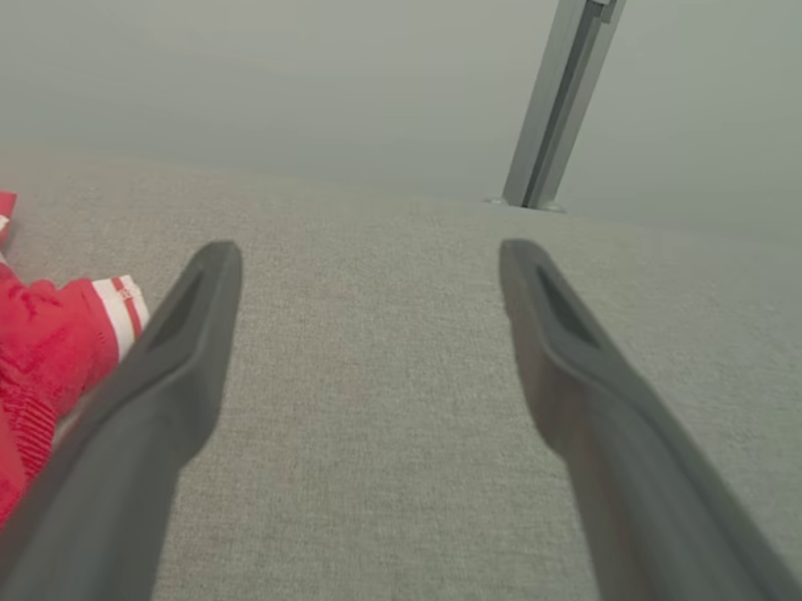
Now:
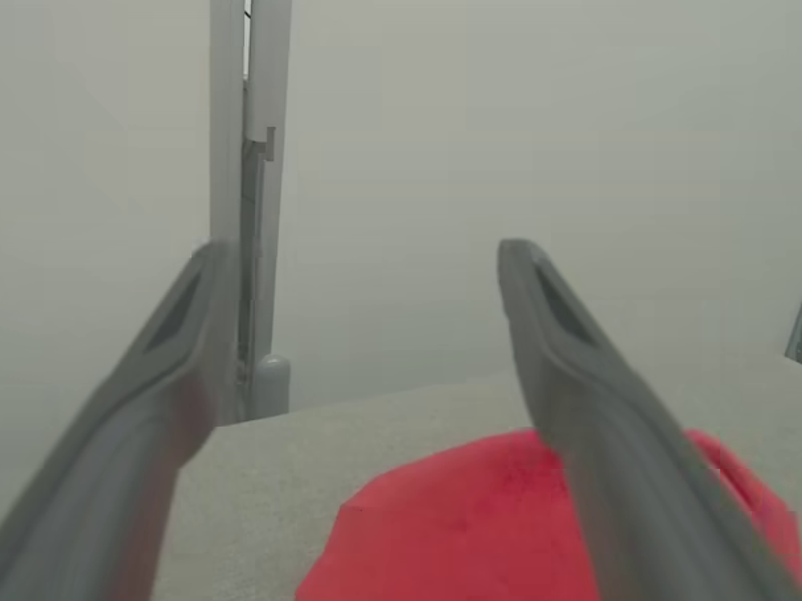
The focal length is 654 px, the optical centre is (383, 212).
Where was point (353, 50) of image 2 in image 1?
out of view
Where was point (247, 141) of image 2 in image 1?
[591, 1]
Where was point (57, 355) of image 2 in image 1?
[395, 151]
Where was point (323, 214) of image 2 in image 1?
[636, 86]
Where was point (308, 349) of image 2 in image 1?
[587, 207]
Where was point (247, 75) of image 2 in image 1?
out of view
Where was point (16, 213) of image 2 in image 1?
[398, 26]
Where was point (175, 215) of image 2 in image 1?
[513, 56]
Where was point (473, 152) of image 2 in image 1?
[798, 58]
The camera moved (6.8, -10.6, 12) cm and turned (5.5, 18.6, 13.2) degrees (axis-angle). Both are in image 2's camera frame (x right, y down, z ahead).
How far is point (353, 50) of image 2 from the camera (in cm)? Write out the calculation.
Same point in image 1: out of view, so can't triangulate
Estimated depth ≈ 65.6 cm
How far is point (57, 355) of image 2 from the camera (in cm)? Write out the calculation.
Same point in image 1: (395, 151)
Lens distortion: small
Without the rotation = (395, 151) rotated by (-5.5, -18.6, -13.2) degrees = (171, 237)
Parallax in y = 237 - 355 = -118 px
Pixels from centre = 237 - 212 = 25 px
Depth = (focal length * move down - pixels from centre * move ahead) / parallax = (654 * (-10.6) - 25 * 12) / (-118) = (-6932.4 - 300) / (-118) = -7232.4 / (-118) = 61.3 cm
